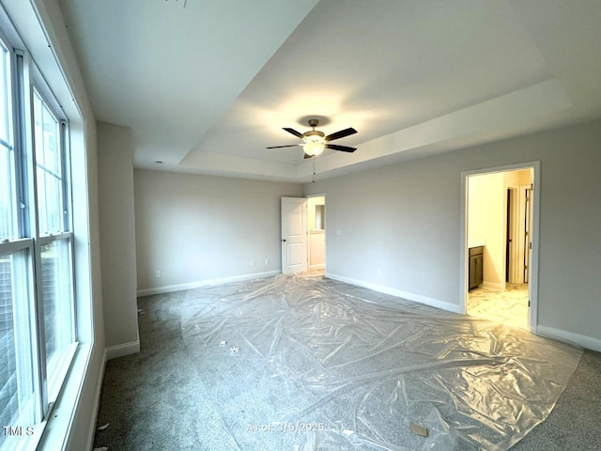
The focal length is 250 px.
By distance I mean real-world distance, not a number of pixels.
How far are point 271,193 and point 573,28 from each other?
5.38m

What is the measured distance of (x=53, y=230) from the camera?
1.66 m

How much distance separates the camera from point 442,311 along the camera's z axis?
3.82 meters

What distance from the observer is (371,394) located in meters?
2.03

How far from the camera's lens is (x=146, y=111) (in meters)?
2.36

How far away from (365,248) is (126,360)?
4.15 metres

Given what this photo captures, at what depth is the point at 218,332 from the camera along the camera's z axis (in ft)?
10.5

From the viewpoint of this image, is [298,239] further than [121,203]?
Yes

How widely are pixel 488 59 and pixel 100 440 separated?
3.91 meters

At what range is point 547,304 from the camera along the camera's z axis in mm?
2975

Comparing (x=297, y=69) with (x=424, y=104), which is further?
(x=424, y=104)

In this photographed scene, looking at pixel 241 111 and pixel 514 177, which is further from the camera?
pixel 514 177

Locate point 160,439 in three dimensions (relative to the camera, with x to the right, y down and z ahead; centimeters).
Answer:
(-91, 138, 164)

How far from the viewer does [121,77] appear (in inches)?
71.7

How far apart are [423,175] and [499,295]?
8.67 feet

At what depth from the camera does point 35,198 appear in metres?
1.13

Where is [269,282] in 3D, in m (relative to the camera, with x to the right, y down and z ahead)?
(-0.70, 1.26, 5.64)

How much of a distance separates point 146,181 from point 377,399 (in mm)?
4966

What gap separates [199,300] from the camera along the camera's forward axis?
443cm

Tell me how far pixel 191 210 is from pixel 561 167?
5695 mm

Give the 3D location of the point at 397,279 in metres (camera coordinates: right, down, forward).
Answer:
(1.76, 0.98, 4.59)

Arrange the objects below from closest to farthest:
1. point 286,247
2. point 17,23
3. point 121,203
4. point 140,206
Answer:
1. point 17,23
2. point 121,203
3. point 140,206
4. point 286,247

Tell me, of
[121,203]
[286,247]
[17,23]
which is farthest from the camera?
[286,247]
